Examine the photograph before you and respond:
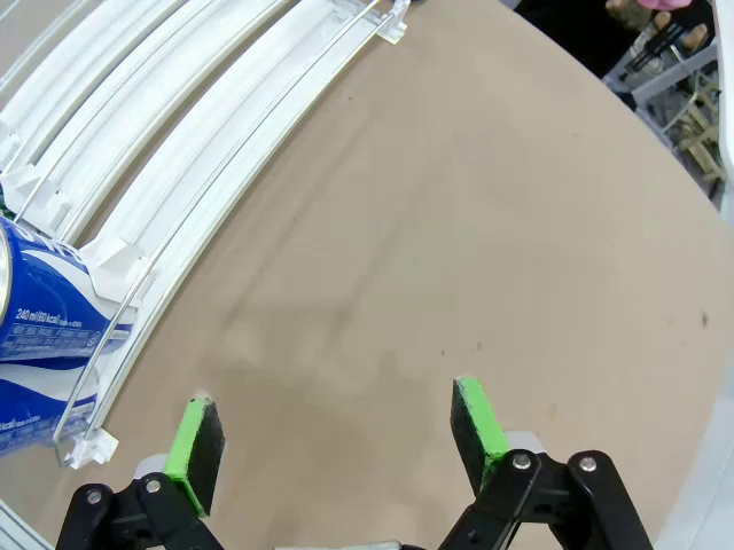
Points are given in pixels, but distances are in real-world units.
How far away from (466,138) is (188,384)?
0.835ft

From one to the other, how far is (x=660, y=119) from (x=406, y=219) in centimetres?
208.2

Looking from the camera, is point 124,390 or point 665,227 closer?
point 124,390

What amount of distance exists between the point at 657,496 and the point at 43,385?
0.478 m

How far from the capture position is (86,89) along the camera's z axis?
228mm

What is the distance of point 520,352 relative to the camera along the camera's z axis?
278 millimetres

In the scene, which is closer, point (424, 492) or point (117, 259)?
point (117, 259)

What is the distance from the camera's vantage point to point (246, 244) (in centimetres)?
24.7

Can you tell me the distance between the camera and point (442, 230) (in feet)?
0.907

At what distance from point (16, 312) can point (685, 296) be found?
486 millimetres

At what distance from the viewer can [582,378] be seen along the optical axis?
287 mm

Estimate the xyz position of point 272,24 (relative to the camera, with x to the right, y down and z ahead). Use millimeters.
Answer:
(-73, -198, 268)

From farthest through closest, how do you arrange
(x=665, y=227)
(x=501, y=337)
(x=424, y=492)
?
(x=665, y=227), (x=501, y=337), (x=424, y=492)

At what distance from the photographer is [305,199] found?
0.259m

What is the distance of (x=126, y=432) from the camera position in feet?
0.708

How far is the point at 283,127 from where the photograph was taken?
0.840ft

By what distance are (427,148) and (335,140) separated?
0.065 metres

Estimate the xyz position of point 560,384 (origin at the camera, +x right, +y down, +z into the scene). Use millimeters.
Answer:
(143, 74, 282)

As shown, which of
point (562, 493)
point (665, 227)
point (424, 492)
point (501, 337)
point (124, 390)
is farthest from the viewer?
point (665, 227)

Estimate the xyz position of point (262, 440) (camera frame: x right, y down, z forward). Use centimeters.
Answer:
(-6.4, 9.3, 23.4)

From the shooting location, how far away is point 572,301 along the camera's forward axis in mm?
294

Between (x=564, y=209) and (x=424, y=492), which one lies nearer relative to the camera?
(x=424, y=492)

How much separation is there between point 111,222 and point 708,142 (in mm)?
2397
